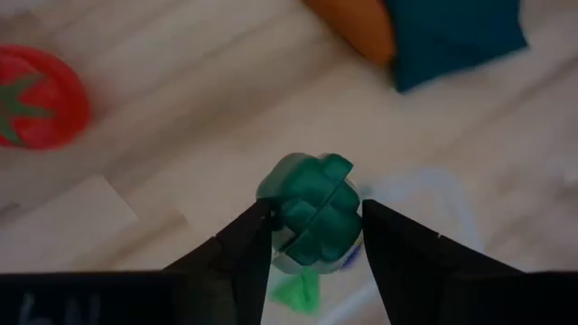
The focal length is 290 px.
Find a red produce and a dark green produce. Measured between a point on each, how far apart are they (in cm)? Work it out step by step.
Red produce: at (41, 108), depth ≈ 13.7 cm
Dark green produce: at (312, 212), depth ≈ 9.5 cm
Difference in the image plane ≈ 13.3 cm
Depth difference = 13.7 − 9.5 = 4.2 cm
Distance = √(difference in the image plane² + depth difference²) = √(13.3² + 4.2²) = 13.9 cm
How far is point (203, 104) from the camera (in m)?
0.201
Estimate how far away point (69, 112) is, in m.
0.148
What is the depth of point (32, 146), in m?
0.145
